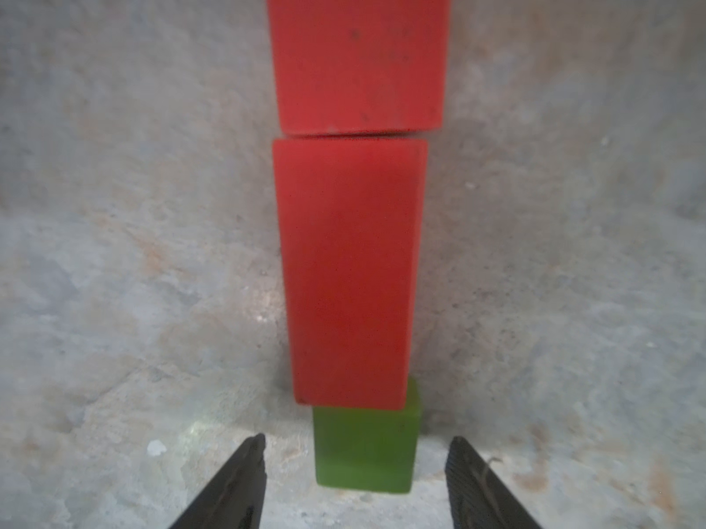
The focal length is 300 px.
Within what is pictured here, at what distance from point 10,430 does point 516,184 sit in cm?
20.1

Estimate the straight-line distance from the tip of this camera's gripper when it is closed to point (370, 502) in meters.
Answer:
0.037

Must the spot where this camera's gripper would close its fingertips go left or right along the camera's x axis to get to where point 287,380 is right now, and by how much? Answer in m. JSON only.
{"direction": "left", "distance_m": 0.023}

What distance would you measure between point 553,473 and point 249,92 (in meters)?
0.140

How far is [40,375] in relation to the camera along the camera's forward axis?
0.107 metres

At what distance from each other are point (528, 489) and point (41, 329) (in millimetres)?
175

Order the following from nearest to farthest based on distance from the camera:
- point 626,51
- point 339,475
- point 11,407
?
point 626,51 < point 339,475 < point 11,407

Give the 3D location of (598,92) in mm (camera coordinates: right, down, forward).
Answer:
(52, -34, 64)

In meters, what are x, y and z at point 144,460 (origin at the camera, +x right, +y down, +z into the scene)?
(-0.083, 0.073, 0.116)

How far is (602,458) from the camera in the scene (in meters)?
0.094

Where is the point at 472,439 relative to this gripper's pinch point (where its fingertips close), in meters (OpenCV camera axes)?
(0.039, 0.000, 0.003)

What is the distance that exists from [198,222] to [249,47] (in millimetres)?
41

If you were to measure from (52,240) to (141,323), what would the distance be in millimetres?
33

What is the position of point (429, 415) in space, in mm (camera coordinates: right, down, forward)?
(25, 46, 95)

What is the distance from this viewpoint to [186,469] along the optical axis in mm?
115

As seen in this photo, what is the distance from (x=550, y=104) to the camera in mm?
66

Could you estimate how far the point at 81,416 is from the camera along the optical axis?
0.366 ft

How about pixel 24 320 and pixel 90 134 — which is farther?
pixel 24 320

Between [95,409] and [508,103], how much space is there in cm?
16.1

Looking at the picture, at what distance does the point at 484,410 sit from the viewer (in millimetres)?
92

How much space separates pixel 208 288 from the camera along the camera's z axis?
0.088 meters

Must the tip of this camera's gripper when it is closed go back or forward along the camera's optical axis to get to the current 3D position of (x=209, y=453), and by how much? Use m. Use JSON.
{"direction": "forward", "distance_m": 0.019}

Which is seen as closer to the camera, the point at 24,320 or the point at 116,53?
the point at 116,53

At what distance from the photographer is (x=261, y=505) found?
0.086 m

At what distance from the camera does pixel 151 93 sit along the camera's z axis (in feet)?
0.233

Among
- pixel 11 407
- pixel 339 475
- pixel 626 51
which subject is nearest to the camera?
pixel 626 51
